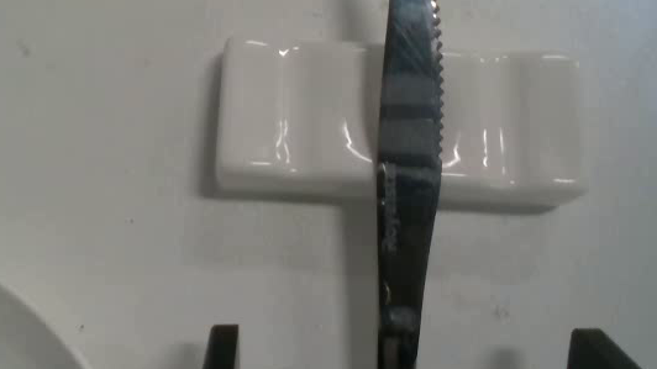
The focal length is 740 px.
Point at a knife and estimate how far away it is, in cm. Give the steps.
Location: (409, 120)
Opposite edges: (377, 196), (437, 198)
Size in pixels = sqrt((437 - 377)^2 + (198 - 196)^2) = 60 px
Actual size: about 1.6 cm
Distance from the camera = focal length * actual size / size in pixels = 740 * 1.6 / 60 = 19.7 cm
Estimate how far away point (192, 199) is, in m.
0.217
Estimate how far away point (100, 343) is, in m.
0.211
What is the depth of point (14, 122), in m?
0.218
